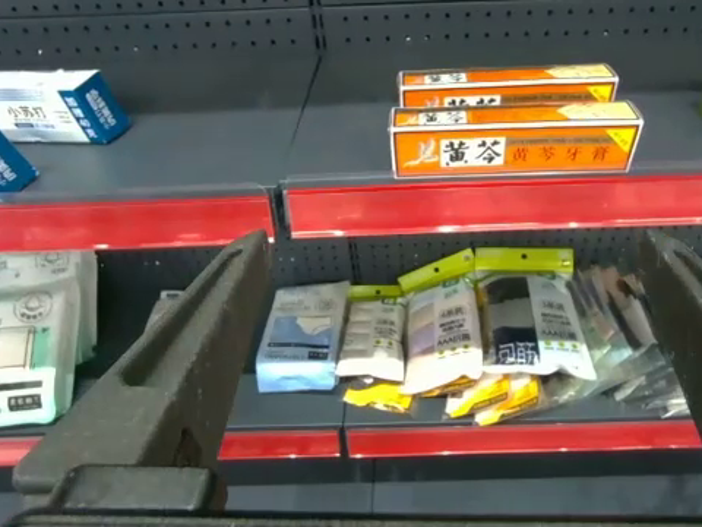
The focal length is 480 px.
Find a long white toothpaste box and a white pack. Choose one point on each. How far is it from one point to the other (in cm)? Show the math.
Long white toothpaste box: pixel (50, 107), depth ≈ 42.4 cm
White pack: pixel (13, 322), depth ≈ 71.2 cm
Difference across the image ≈ 35.4 cm
Depth difference = 71.2 - 42.4 = 28.8 cm
Straight-line distance = sqrt(difference across the image^2 + depth difference^2) = sqrt(35.4^2 + 28.8^2) = 45.6 cm
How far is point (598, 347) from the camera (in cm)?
72.3
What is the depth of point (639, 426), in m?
0.706
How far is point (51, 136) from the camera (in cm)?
44.5
